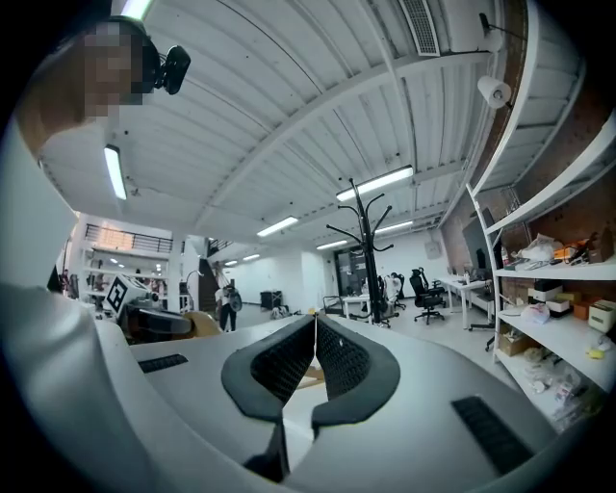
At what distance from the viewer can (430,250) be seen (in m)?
4.39

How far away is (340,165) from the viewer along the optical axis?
2.09 m

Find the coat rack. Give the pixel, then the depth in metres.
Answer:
[366, 248], 0.714 metres

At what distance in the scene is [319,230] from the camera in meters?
4.90

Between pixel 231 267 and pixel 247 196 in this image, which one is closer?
pixel 247 196

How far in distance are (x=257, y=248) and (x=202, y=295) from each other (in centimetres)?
266.8

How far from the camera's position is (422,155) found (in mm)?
1819

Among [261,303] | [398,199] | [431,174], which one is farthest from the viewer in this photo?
[261,303]

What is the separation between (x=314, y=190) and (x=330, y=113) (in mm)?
1503

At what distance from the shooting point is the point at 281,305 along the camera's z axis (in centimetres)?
494.0

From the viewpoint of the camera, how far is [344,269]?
502.6cm

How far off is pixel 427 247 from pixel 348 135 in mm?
4925

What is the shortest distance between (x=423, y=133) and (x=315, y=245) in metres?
4.45

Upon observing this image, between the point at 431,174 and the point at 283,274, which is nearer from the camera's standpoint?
the point at 431,174

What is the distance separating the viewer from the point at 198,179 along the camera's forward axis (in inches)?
75.66

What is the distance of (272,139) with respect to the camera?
1.37 metres

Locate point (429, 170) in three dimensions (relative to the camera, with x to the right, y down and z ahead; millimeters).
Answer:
(2165, -1371, 2095)

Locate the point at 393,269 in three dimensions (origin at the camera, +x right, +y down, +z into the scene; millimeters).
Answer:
(2982, 918, 4982)
